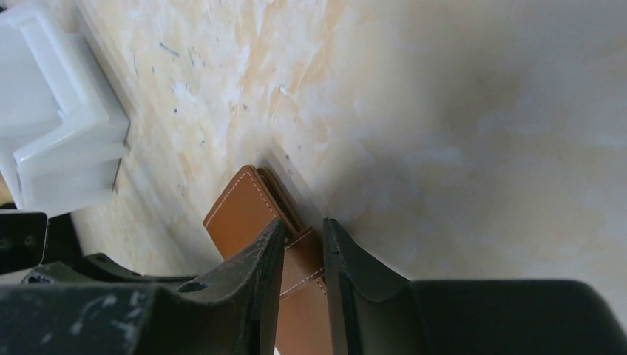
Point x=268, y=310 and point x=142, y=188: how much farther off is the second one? Looks like 20.4 cm.
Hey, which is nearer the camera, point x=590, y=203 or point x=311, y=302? Point x=590, y=203 is closer.
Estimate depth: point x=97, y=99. 24.0 cm from the camera.
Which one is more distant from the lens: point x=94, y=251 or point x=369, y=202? That's point x=94, y=251.
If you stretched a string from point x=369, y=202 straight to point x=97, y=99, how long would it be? About 22.7 cm, straight-line.
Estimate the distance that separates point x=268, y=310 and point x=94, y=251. About 55.9 cm, straight-line.
